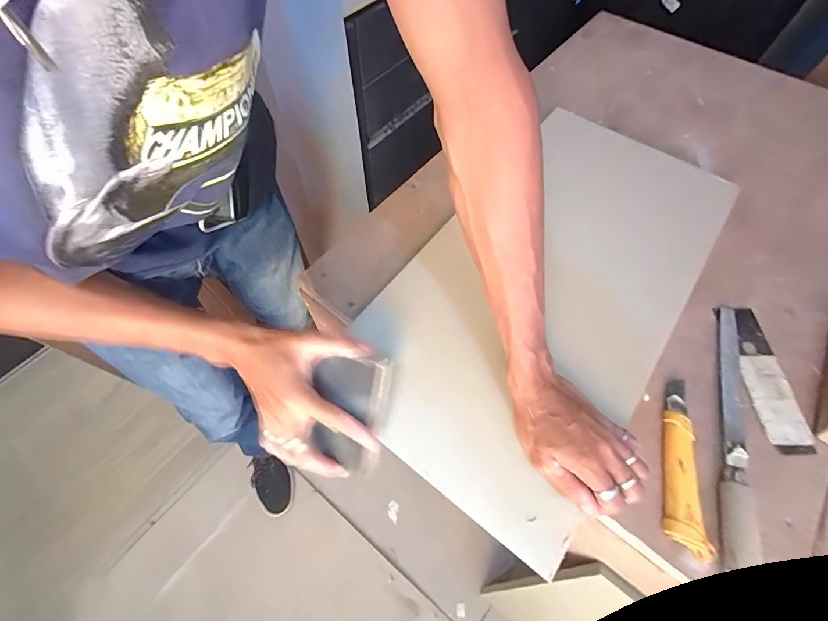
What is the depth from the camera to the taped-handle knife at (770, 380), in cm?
44.1
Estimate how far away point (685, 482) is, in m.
0.372
